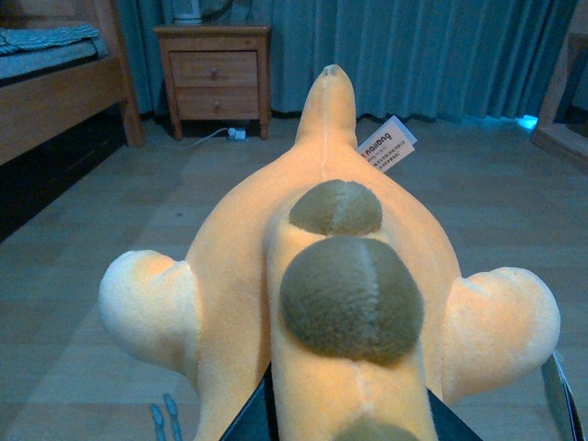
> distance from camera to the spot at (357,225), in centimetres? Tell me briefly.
7.4 cm, roughly.
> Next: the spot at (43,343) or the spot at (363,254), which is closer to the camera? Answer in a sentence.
That would be the spot at (363,254).
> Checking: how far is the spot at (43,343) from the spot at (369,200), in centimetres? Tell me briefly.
About 91.0 cm.
